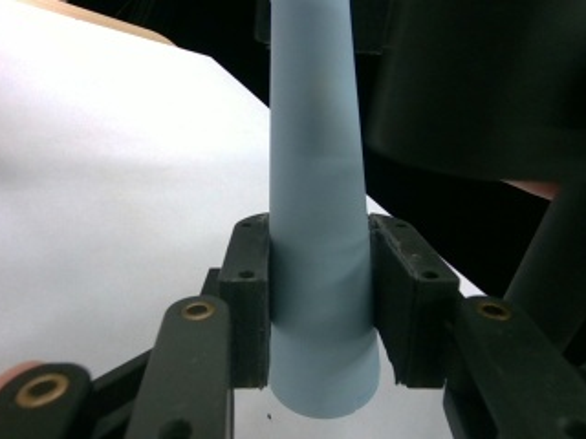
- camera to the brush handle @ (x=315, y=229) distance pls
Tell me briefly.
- About 3.6 in from the camera.
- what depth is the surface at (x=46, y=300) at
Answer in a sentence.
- I'd say 5.9 in.
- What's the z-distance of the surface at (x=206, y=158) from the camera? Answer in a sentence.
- I'd say 12.3 in.
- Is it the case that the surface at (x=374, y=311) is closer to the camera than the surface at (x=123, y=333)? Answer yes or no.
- Yes
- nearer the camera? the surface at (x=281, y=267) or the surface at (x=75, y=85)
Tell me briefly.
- The surface at (x=281, y=267), I think.
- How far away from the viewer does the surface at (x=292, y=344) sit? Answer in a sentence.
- The surface at (x=292, y=344) sits about 3.7 in away.
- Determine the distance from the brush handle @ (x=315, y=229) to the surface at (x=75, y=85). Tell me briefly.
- Roughly 10.6 in in a straight line.
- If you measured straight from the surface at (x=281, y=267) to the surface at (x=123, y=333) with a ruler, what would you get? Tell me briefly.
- Around 3.9 in.
